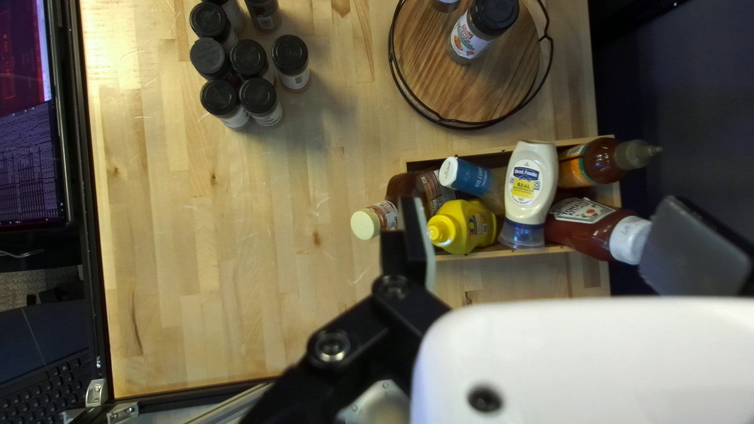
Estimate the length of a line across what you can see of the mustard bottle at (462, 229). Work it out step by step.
Real span ≈ 7.1 cm
Edges: (453, 200), (470, 251)
Span in pixels = √((470 - 453)² + (251 - 200)²) = 54 px
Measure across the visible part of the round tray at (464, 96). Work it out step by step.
Real span ≈ 25.3 cm
Edges: (390, 64), (551, 64)
Span in pixels = 551 - 390 = 161 px
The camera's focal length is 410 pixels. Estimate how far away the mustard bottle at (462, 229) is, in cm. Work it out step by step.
Distance = focal length × real span / span in pixels = 410 × 7.1 / 54 = 53.9 cm
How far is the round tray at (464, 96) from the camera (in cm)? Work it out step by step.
Distance = focal length × real span / span in pixels = 410 × 25.3 / 161 = 64.4 cm
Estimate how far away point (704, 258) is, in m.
0.128
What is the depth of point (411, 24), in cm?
60.9
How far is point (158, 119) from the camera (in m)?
0.595
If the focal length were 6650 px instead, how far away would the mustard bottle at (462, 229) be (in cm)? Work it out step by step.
Distance = focal length × real span / span in pixels = 6650 × 7.1 / 54 = 874.4 cm
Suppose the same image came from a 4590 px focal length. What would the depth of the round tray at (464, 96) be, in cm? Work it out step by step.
Distance = focal length × real span / span in pixels = 4590 × 25.3 / 161 = 721.3 cm
